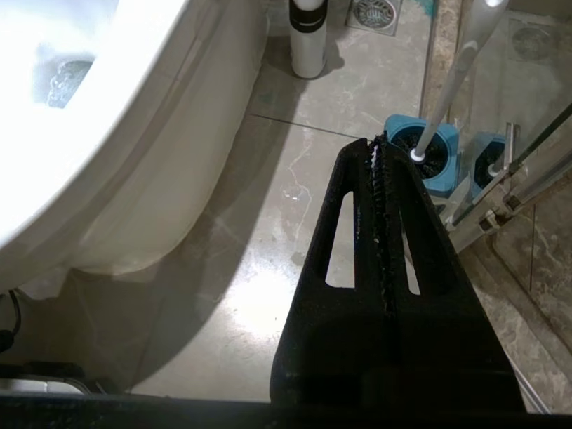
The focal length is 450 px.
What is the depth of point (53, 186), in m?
0.313
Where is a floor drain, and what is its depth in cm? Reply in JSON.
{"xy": [373, 13], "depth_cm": 90.3}
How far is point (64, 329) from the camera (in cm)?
66.2
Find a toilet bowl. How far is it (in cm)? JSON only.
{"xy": [70, 33], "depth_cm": 54.8}
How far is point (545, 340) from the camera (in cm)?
66.3
